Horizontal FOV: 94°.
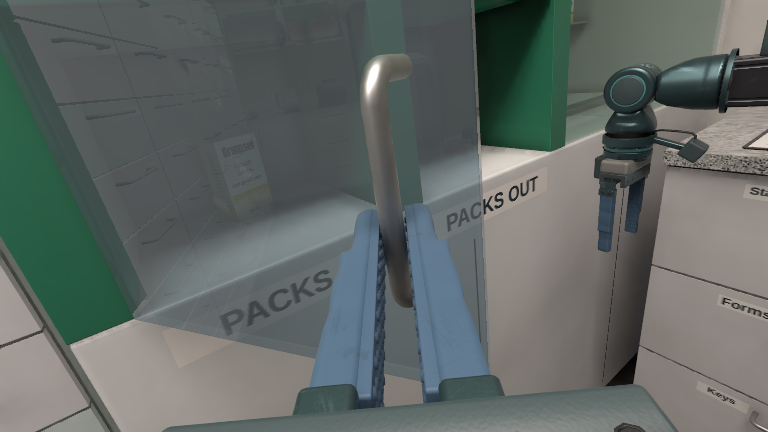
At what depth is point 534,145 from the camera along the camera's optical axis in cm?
71.1

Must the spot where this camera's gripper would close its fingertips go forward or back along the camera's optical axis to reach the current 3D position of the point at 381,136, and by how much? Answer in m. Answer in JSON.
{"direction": "back", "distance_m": 0.041}

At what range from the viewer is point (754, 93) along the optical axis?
0.419 metres

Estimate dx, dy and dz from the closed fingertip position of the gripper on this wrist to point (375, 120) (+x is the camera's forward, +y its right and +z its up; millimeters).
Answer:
(-43, -8, 37)

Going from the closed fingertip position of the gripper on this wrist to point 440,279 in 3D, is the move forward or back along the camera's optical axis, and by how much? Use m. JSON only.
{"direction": "back", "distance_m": 0.062}

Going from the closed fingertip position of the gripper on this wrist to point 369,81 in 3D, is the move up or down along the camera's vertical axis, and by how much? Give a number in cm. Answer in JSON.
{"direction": "up", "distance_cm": 5.0}

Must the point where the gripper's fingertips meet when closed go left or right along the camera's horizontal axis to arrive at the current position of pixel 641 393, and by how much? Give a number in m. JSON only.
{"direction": "right", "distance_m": 0.035}

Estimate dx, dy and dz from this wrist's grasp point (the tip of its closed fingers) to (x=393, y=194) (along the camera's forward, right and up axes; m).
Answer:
(-0.032, -0.001, 0.012)

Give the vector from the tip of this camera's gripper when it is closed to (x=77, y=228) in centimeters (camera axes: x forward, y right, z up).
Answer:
(14.4, -27.3, -0.8)

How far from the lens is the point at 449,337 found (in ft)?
0.277

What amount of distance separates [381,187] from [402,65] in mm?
49

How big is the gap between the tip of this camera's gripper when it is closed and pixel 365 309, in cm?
7.3

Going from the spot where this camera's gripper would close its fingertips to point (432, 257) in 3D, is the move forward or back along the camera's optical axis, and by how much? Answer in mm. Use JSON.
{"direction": "back", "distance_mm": 50}

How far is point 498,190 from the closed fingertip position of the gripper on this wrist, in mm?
499

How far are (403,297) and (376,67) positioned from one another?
0.092 meters

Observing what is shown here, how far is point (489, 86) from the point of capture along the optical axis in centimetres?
75.3

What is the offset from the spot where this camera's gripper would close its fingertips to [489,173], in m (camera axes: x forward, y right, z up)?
(0.451, 0.178, 0.077)

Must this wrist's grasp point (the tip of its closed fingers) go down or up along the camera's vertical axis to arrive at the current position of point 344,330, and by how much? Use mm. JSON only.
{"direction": "down", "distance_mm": 26}

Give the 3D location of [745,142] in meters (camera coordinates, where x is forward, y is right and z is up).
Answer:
(0.725, 0.734, 0.149)
